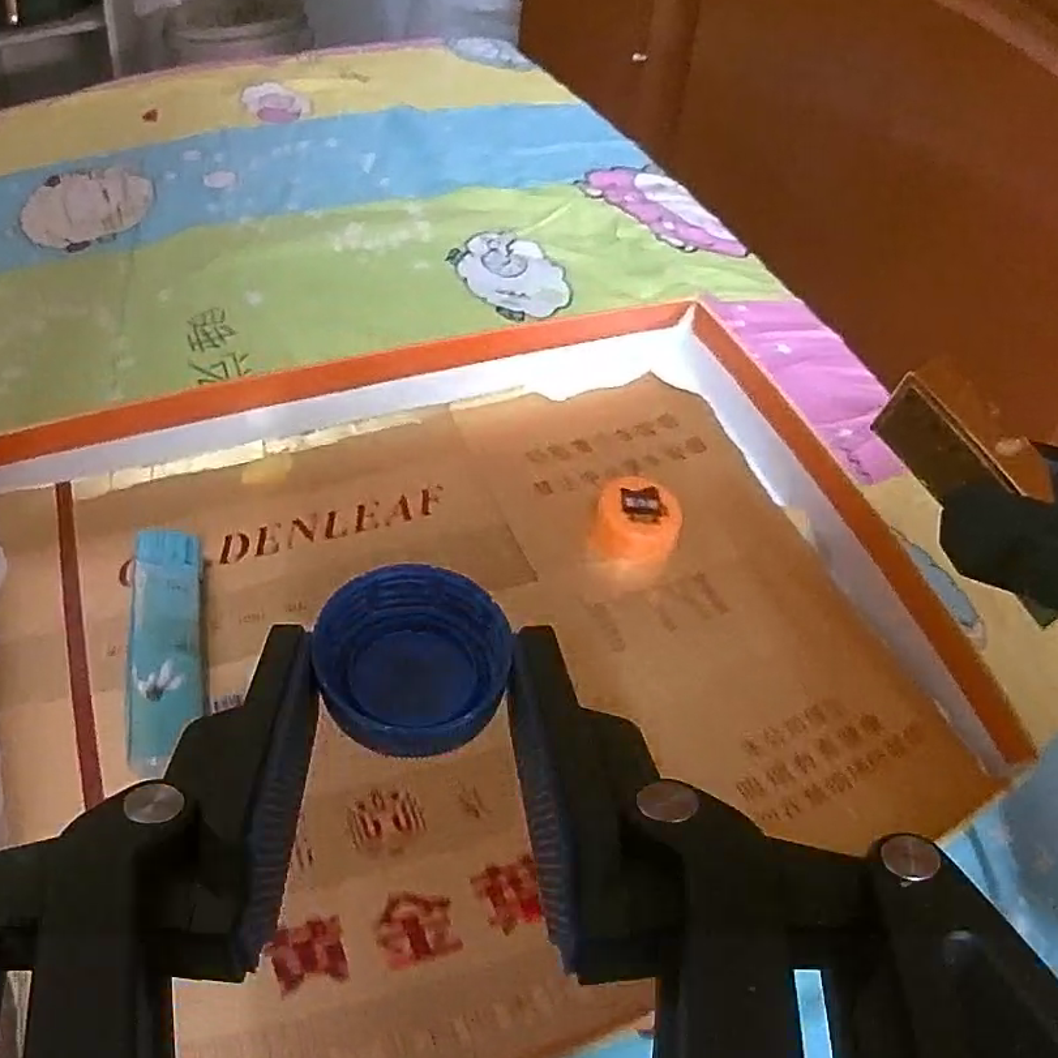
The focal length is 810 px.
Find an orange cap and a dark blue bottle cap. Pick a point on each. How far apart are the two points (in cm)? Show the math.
Orange cap: at (637, 519), depth ≈ 26.0 cm
Dark blue bottle cap: at (412, 655), depth ≈ 11.8 cm
Offset across the image ≈ 7.4 cm
Depth offset = 26.0 - 11.8 = 14.2 cm
Distance = √(offset across the image² + depth offset²) = √(7.4² + 14.2²) = 16.0 cm
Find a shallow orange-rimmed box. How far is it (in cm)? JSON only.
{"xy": [328, 376], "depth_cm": 28.5}
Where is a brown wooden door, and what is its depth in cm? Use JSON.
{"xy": [1019, 4], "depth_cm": 33.8}
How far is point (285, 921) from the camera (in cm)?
17.4
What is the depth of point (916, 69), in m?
0.427
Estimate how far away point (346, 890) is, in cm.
18.1
